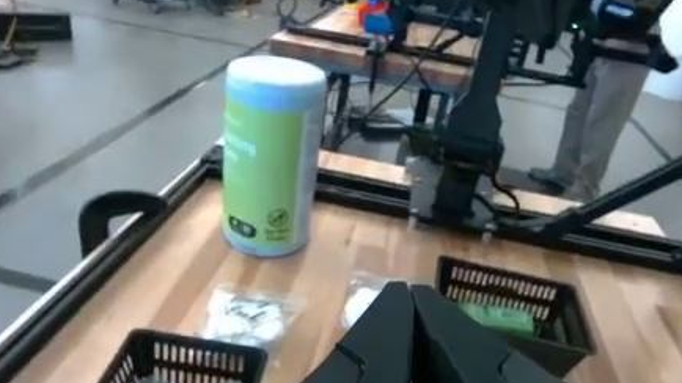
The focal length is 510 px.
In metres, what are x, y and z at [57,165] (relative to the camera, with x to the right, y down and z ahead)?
(-1.439, -0.127, 2.643)

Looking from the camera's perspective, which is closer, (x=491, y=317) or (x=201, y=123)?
(x=491, y=317)

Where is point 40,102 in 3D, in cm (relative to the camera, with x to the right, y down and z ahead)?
(-191.9, -56.1, 334.9)

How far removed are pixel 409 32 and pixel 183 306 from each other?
1.660 meters

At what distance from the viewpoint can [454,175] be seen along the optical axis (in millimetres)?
720

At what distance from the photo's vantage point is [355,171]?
85.9 centimetres

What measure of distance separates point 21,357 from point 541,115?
164.66 inches

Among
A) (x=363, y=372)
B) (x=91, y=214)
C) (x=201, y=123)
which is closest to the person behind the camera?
(x=363, y=372)

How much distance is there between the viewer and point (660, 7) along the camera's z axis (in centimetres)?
34.8

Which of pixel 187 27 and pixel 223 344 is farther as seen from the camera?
pixel 187 27

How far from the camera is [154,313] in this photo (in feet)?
1.684

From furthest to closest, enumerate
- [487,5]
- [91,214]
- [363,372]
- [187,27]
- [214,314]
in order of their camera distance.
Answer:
[187,27] > [91,214] > [214,314] > [487,5] > [363,372]

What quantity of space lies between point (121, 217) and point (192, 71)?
3.961 meters

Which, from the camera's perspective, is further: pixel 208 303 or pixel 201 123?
pixel 201 123

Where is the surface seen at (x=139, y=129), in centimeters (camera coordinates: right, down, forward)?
(-122.8, -37.2, 317.7)

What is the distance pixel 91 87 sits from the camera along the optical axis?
145.45 inches

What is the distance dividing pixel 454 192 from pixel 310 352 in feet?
1.126

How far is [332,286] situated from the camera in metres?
0.585

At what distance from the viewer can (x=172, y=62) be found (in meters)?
4.495

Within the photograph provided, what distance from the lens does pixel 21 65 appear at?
392.0cm

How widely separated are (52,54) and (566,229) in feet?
15.015

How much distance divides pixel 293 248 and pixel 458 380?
570 mm

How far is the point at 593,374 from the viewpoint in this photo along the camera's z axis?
1.663 feet
